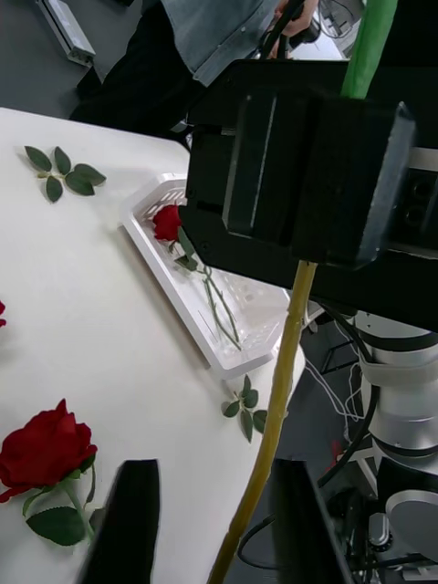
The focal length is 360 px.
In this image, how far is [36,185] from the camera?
0.527m

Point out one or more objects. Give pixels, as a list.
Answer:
- yellowish stem (269,439)

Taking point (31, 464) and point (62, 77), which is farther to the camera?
point (62, 77)

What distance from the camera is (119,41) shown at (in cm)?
278.9

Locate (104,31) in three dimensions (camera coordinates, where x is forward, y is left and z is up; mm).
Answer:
(2655, 844, 1960)

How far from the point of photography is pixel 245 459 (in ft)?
2.056

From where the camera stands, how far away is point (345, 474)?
8.077ft

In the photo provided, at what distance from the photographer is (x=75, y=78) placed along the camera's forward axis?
2.123 metres

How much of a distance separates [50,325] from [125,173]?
1.311 feet

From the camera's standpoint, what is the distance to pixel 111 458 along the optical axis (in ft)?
1.414

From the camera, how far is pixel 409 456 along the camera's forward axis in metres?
0.315

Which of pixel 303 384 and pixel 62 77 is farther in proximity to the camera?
pixel 303 384

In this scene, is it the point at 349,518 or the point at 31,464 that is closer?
the point at 31,464

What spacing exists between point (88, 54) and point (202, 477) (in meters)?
2.567

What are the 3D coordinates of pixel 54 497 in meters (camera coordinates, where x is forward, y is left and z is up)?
(0.362, 0.166, -0.210)

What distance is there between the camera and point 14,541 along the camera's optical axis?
32.1 cm

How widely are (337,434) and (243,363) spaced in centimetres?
246.8

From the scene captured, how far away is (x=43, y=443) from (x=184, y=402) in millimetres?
275
